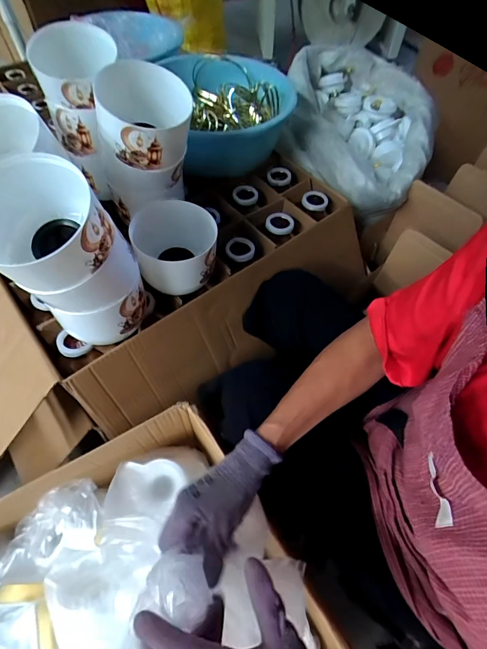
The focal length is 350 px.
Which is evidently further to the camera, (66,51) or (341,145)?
(341,145)

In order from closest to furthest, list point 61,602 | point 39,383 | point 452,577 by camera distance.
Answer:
point 452,577 → point 61,602 → point 39,383

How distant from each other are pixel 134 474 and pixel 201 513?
0.27 meters

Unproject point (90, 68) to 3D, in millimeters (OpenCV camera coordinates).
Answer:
(-311, -521, 716)

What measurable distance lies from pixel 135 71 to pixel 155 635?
2.169ft

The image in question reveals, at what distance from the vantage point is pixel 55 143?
19.66 inches

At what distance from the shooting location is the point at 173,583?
0.27m

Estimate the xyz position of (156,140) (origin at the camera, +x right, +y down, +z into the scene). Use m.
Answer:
(-0.130, -0.274, 0.525)

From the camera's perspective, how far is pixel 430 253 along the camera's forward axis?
2.477ft

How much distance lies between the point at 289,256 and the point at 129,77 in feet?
1.32

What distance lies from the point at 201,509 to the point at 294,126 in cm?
89.4

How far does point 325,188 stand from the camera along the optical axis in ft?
2.70

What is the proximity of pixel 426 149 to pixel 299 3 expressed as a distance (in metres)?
1.92

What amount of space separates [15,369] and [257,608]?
51.2 centimetres

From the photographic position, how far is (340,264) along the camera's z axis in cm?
76.6

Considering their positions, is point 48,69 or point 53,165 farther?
point 48,69

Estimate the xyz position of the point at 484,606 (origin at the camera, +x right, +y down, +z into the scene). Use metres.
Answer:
(0.173, 0.203, 0.253)

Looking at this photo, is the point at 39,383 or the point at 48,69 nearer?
the point at 39,383

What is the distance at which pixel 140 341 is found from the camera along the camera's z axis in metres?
0.59

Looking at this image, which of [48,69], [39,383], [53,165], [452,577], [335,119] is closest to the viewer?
[452,577]

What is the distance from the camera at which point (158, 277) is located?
0.59 meters

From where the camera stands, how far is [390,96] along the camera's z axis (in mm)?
926

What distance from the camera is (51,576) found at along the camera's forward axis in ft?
1.66
